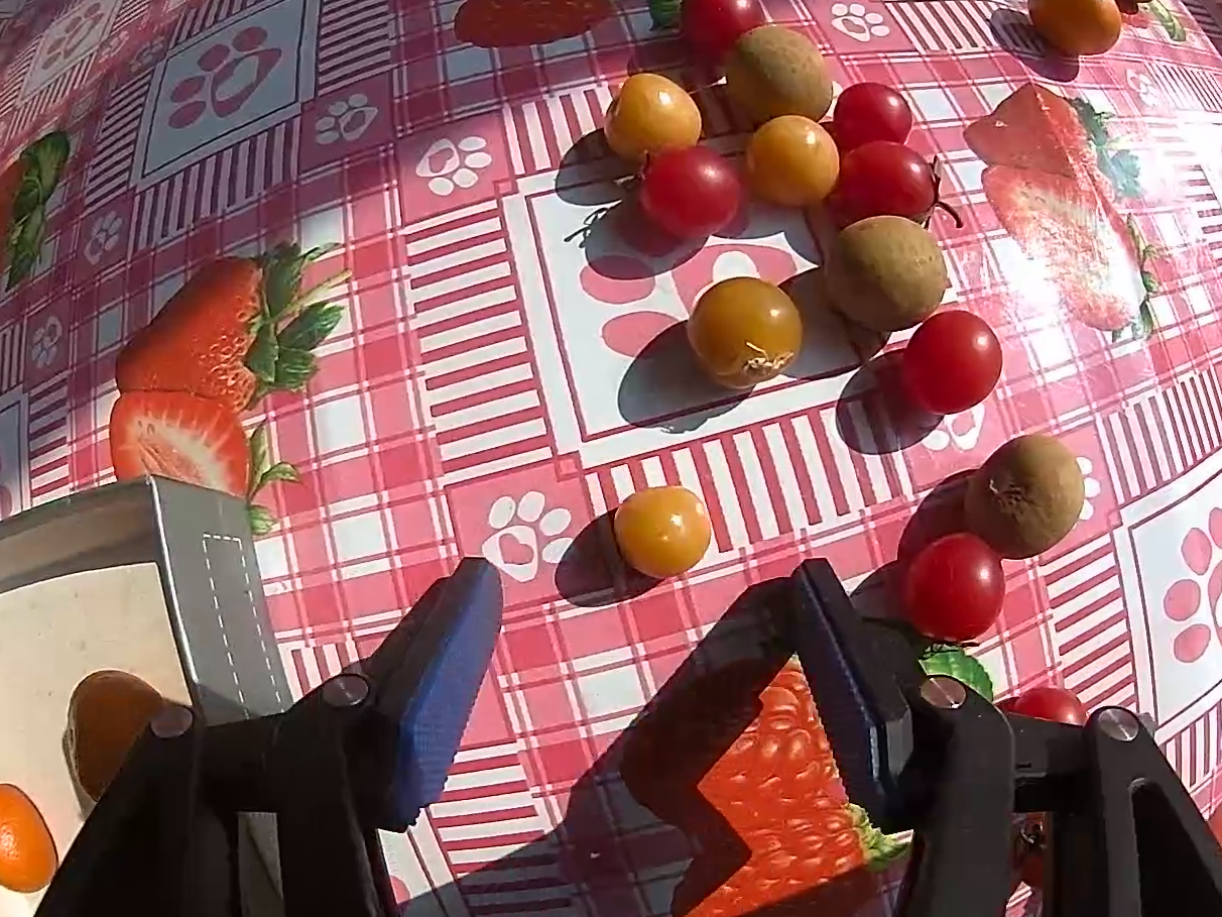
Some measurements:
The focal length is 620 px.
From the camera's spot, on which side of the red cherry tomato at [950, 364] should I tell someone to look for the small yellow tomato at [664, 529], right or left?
left
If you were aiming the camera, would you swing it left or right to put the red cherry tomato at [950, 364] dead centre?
right
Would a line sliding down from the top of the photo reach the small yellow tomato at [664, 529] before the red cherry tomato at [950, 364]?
no
